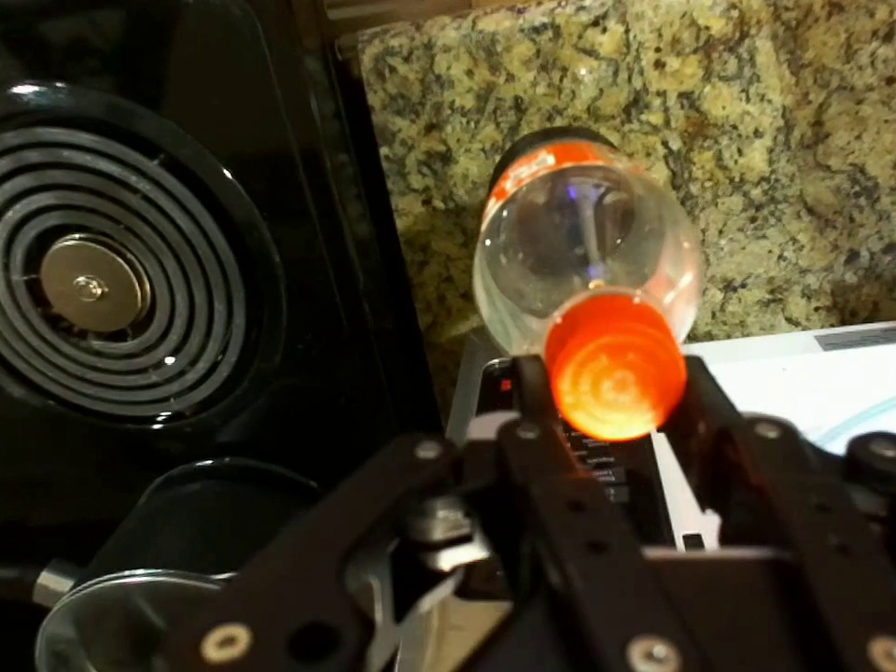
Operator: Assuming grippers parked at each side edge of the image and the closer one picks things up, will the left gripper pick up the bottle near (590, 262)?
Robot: No.
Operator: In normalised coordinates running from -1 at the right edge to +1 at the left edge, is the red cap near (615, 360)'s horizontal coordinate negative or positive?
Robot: Negative.
